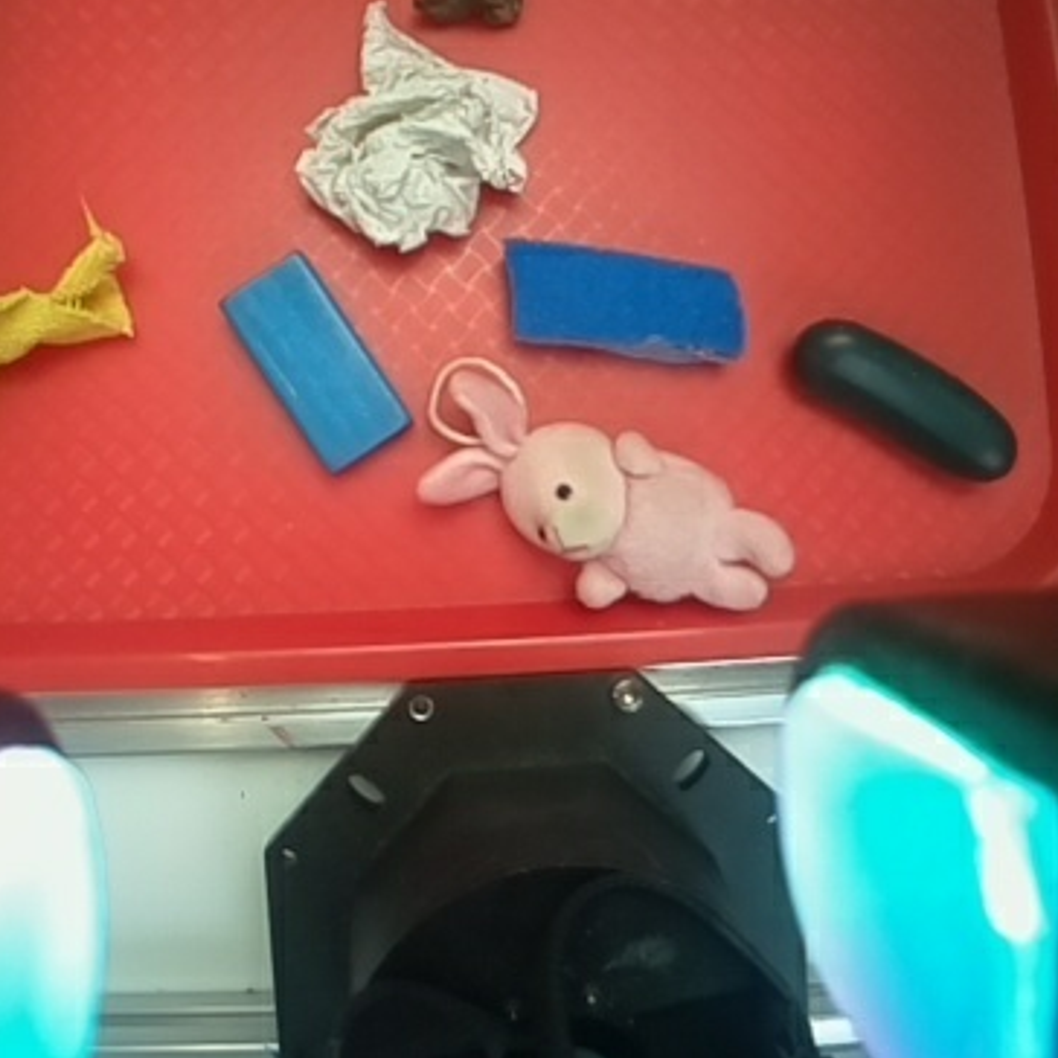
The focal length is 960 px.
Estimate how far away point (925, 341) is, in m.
0.30
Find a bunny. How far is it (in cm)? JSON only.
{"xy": [652, 527], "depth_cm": 27.2}
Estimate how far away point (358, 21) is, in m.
0.30
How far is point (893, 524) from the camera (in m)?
0.29
